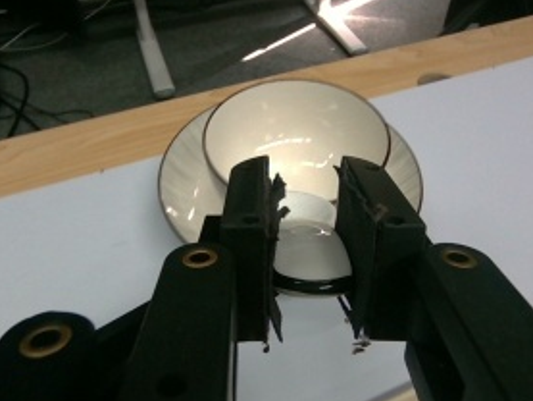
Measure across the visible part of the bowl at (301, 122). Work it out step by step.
Real span ~ 11.3 cm
Edge pixels: (207, 121), (388, 151)
Span in pixels = sqrt((388 - 207)**2 + (151 - 121)**2) = 183 px
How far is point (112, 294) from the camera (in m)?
0.262
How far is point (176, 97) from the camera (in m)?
1.436
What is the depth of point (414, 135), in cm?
35.9
